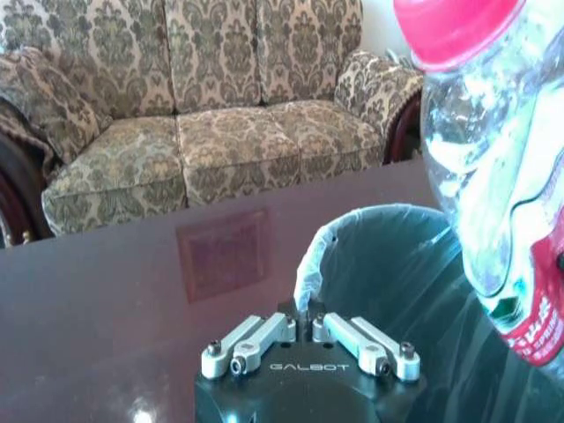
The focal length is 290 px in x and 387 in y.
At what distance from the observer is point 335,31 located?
187.7cm

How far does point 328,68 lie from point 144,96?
3.751 feet

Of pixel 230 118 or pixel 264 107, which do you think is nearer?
pixel 230 118

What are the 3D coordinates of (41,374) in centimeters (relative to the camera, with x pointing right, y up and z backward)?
(-44.5, -22.1, -51.6)

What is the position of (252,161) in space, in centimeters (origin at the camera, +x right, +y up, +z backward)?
(-15.5, 17.9, -131.7)

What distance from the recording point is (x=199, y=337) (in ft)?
1.91

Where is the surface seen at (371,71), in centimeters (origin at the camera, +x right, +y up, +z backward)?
(52.5, 65.6, -176.1)

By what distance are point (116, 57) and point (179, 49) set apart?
0.32m

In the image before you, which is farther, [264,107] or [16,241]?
[264,107]

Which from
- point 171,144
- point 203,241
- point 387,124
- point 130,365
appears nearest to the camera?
point 130,365

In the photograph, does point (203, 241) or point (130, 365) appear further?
point (203, 241)

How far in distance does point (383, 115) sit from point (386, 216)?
4.678 ft

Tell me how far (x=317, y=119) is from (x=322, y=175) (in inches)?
12.13

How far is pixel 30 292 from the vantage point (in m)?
0.66

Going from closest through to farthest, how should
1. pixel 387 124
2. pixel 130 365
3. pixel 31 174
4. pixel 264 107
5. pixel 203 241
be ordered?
pixel 130 365 → pixel 203 241 → pixel 31 174 → pixel 387 124 → pixel 264 107

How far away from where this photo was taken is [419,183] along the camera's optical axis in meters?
1.10

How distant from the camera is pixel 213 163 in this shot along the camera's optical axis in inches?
50.12

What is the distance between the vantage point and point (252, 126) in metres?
1.52

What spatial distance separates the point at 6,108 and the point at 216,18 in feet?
3.33

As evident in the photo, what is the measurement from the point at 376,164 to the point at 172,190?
3.462 ft

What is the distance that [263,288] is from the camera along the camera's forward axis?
26.80 inches

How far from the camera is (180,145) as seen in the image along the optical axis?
4.505 ft

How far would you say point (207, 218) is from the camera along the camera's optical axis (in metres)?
0.89
